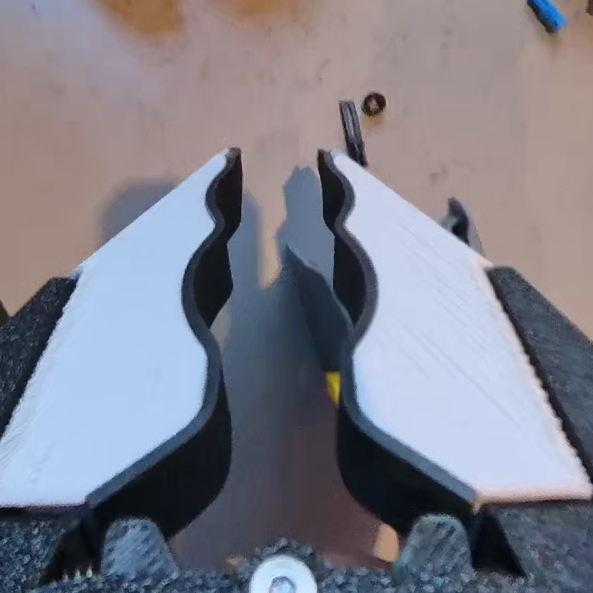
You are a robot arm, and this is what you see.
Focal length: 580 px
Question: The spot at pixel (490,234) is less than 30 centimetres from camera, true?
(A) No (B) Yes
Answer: B

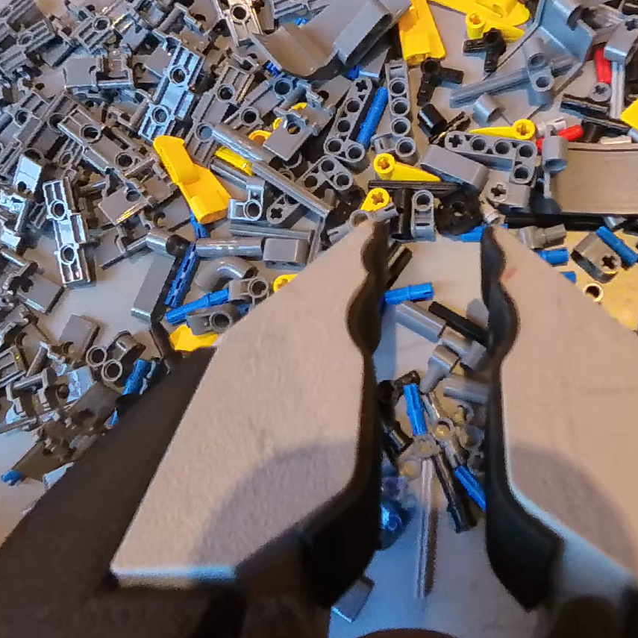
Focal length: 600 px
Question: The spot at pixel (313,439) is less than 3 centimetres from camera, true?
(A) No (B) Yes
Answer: A

